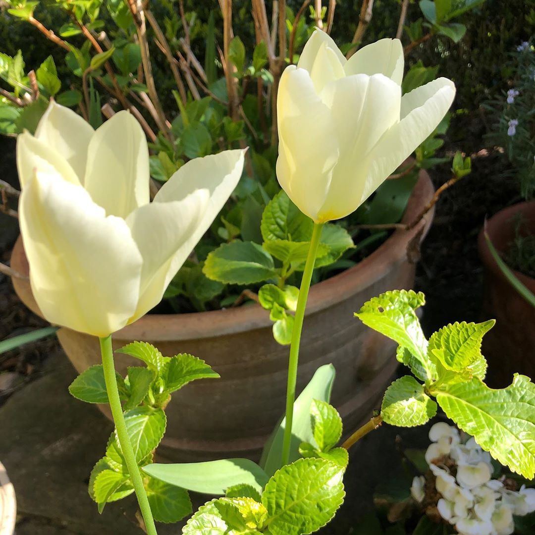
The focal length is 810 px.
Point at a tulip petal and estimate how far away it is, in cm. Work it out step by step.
Pixel: (181, 219)
Opposite edges: (130, 321), (223, 151)
Apparent span = √((223 - 130)² + (321 - 151)²) = 194 px
Physical span ≈ 7.0 cm
Depth = focal length × physical span / apparent span = 810 × 7.0 / 194 = 29.2 cm
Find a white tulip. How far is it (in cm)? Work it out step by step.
Pixel: (108, 219)
Opposite edges: (66, 326), (141, 131)
Apparent span = √((141 - 66)² + (326 - 131)²) = 209 px
Physical span ≈ 7.5 cm
Depth = focal length × physical span / apparent span = 810 × 7.5 / 209 = 29.1 cm
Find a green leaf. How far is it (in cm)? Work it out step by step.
Pixel: (210, 475)
Opposite edges: (142, 470), (267, 475)
Apparent span = √((267 - 142)² + (475 - 470)²) = 125 px
Physical span ≈ 6.4 cm
Depth = focal length × physical span / apparent span = 810 × 6.4 / 125 = 41.5 cm
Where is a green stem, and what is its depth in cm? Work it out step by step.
Pixel: (296, 339)
Opposite edges: (283, 465), (315, 223)
Apparent span = √((315 - 283)² + (465 - 223)²) = 244 px
Physical span ≈ 11.0 cm
Depth = focal length × physical span / apparent span = 810 × 11.0 / 244 = 36.5 cm
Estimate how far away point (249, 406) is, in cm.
57.0
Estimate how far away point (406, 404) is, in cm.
36.5
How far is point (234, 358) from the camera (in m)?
0.531
